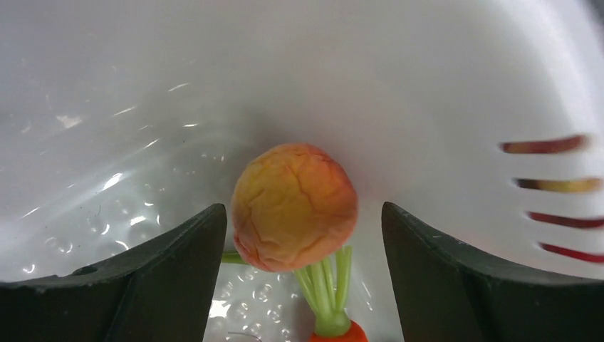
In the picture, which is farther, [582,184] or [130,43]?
[130,43]

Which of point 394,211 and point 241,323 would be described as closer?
point 394,211

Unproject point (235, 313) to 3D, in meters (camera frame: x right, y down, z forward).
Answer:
(-0.045, 0.089, 0.193)

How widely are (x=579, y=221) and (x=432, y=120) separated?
4.4 centimetres

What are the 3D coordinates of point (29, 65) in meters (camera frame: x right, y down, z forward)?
(-0.135, -0.052, 0.149)

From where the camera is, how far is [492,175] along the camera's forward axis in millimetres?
86

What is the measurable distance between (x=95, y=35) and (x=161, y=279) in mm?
142

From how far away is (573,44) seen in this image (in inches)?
2.50

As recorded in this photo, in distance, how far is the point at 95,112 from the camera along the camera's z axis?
0.524ft

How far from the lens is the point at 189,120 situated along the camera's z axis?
0.17 m

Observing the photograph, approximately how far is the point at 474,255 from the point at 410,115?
43mm

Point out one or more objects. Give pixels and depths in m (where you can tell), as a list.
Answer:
- orange toy carrot (335, 331)
- small round orange-yellow toy fruit (294, 206): 0.135 m

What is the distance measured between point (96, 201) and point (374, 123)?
15.1cm

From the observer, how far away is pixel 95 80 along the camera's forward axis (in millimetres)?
159

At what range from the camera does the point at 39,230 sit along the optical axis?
0.15m

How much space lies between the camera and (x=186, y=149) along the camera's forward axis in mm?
177

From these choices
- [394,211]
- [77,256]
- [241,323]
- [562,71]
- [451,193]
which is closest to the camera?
[562,71]

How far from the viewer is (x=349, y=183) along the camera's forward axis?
145 mm
